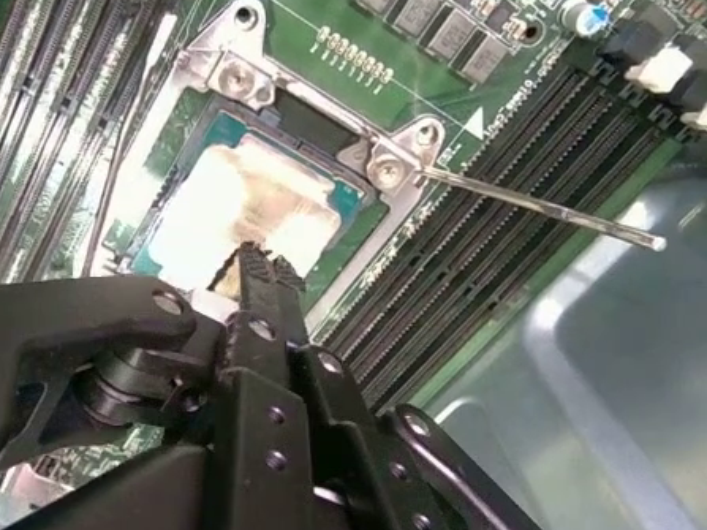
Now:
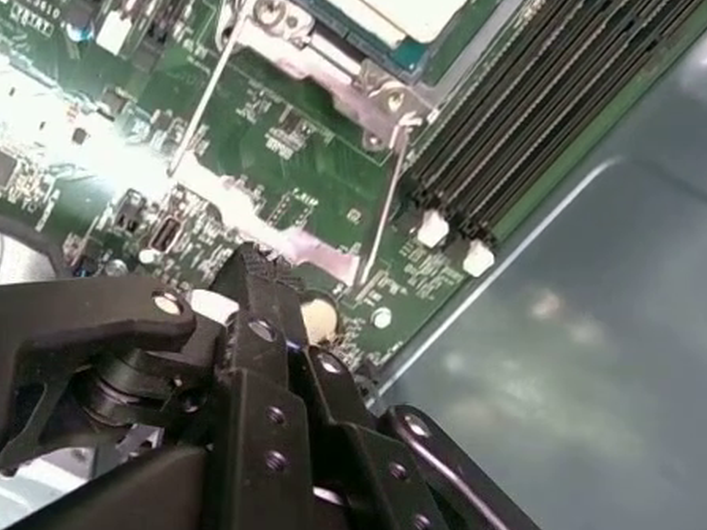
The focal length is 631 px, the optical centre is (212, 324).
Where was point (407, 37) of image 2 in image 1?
hidden
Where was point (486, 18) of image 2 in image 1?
[328, 284]
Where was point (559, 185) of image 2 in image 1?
[425, 407]
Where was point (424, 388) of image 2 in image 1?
out of view
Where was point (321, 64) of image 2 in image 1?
hidden
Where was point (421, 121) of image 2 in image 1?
hidden
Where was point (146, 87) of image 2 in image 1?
hidden
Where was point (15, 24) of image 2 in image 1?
out of view
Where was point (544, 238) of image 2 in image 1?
hidden
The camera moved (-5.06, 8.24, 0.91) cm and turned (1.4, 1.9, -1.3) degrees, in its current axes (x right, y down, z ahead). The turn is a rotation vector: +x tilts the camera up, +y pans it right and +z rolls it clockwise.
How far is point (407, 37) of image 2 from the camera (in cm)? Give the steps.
In image 1: hidden, so can't triangulate
Depth by eye ≈ 17.9 cm
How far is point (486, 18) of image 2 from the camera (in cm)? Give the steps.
In image 1: (328, 284)
Lens distortion: small
Without the rotation = (328, 284) rotated by (-1.4, -1.9, 1.3) degrees = (307, 302)
Disparity in y = 302 - 18 = 284 px
Pixels from centre = 302 - 324 = -22 px
Depth = (focal length × move down - pixels from centre × move ahead) / disparity = (631 × 8.24 - (-22) × 0.91) / 284 = (5199.44 - (-20.02)) / 284 = 5219.46 / 284 = 18.4 cm
